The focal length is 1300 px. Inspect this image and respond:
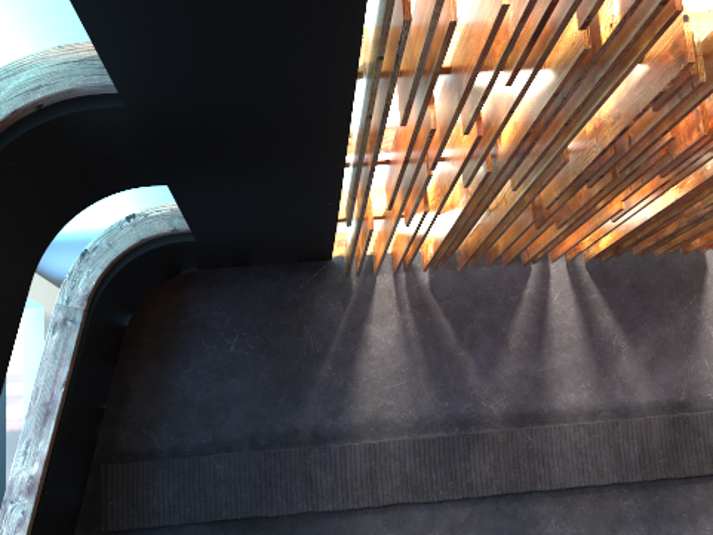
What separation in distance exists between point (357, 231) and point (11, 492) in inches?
98.2

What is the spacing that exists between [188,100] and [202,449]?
5.06 meters

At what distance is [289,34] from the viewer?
424 cm

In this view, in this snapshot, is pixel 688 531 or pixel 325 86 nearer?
pixel 325 86

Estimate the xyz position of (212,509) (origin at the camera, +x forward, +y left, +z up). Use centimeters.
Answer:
(956, 100, -166)

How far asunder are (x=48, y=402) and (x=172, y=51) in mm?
4127

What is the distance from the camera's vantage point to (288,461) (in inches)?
378

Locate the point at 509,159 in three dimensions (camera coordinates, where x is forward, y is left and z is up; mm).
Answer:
(5869, -693, 489)

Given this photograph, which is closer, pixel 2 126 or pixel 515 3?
pixel 515 3

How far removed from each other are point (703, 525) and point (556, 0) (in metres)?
6.84

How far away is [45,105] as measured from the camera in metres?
4.97

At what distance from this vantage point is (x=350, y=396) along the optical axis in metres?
9.71

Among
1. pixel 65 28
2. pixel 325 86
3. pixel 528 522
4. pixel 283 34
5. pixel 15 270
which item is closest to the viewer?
pixel 283 34

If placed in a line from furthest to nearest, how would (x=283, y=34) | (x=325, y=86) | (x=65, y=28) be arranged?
(x=65, y=28), (x=325, y=86), (x=283, y=34)

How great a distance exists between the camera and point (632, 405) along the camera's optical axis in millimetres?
9775

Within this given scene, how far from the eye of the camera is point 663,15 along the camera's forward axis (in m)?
3.99

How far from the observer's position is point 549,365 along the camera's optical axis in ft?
32.1

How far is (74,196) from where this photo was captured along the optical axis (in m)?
6.17

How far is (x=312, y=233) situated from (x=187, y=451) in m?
2.19

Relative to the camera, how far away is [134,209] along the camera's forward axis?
9.91 meters

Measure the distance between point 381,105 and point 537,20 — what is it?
1158 millimetres

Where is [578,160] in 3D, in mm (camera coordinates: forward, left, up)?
(6324, -1091, 520)

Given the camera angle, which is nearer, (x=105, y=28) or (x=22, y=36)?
(x=105, y=28)
